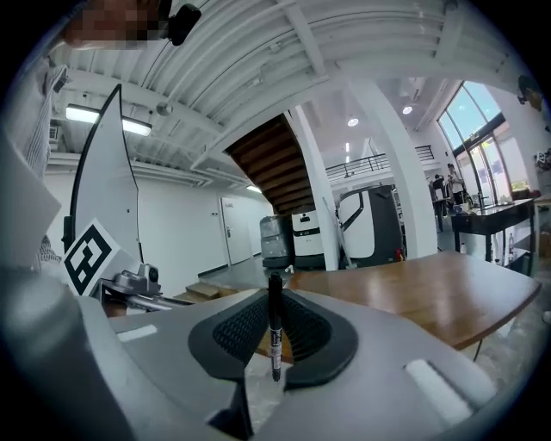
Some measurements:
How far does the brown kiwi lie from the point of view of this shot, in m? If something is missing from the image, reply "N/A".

N/A

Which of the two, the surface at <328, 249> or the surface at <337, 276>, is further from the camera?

the surface at <328, 249>

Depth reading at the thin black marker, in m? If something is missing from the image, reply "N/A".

around 0.10 m

